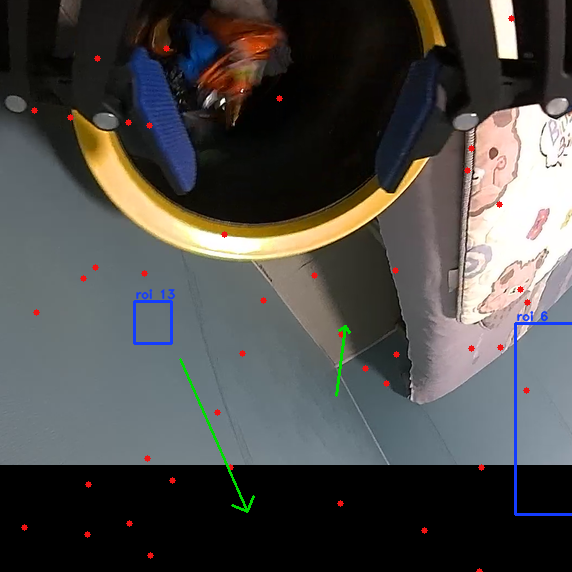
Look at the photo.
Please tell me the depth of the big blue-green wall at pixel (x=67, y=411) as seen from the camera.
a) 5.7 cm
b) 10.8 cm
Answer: b
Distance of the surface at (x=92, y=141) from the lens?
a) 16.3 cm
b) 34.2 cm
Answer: a
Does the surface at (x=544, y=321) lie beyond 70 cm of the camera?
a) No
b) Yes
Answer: b
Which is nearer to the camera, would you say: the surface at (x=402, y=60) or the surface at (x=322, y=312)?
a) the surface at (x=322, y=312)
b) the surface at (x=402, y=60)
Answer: b
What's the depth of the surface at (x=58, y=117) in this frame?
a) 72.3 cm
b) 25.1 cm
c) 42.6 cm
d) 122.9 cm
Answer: b
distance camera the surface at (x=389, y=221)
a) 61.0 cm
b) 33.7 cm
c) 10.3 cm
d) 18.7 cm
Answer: a
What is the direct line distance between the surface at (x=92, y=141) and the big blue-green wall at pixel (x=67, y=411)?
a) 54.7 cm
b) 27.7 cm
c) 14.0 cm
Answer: c
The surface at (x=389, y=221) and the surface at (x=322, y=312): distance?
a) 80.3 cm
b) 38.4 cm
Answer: a
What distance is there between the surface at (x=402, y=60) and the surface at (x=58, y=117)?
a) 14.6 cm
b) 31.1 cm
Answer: b
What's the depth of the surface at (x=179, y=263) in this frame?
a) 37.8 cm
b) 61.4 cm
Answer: a
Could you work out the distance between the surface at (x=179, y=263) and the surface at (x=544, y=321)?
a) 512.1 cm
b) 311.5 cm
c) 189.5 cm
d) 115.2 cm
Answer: c
